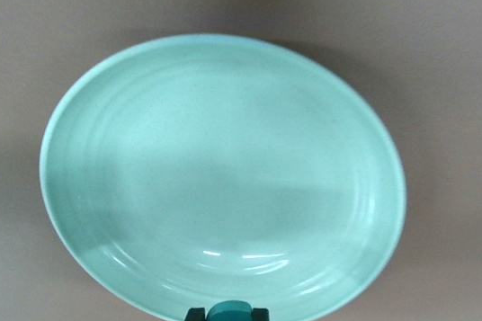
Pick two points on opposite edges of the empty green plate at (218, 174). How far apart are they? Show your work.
True size ≈ 19.0 cm
Edge pixels: (40, 170), (405, 191)
Size in pixels = √((405 - 40)² + (191 - 170)²) = 366 px
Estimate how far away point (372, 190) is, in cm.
19.0
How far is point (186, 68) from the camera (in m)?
0.168
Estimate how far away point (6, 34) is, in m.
0.173
